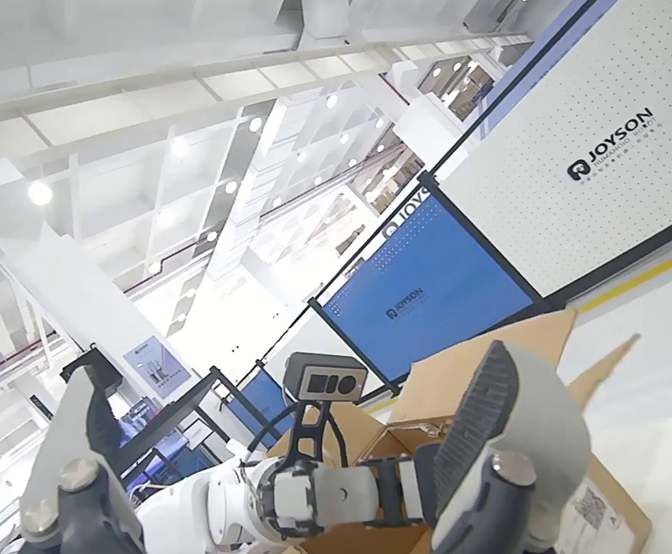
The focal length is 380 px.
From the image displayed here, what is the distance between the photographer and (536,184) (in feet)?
7.219

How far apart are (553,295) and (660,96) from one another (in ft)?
3.708

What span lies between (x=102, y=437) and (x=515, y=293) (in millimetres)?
2676

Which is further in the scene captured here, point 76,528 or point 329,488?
point 329,488

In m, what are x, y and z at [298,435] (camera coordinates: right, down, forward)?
(-0.035, 0.139, 0.311)

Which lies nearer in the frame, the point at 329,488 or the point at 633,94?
the point at 329,488

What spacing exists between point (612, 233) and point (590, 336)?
0.579 m

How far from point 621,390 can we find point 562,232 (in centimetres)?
104.9

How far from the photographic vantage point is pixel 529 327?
1.519 feet

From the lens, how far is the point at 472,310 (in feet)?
8.788

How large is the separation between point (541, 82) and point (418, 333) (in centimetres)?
173.3

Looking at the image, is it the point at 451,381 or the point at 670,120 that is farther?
the point at 670,120

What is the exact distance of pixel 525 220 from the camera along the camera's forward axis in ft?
7.609

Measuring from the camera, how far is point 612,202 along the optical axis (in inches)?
81.14

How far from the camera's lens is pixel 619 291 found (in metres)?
2.092

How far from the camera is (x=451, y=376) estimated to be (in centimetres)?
54.6

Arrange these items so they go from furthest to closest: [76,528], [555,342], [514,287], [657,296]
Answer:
1. [514,287]
2. [657,296]
3. [555,342]
4. [76,528]

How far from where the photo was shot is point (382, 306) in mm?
3012

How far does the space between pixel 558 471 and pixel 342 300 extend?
3.122 m

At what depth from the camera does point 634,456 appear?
1.380 feet

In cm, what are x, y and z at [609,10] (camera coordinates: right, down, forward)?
(113.8, -111.0, 172.9)

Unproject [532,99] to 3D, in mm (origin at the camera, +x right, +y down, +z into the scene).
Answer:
(950, -854, 2029)

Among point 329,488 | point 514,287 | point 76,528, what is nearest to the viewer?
point 76,528
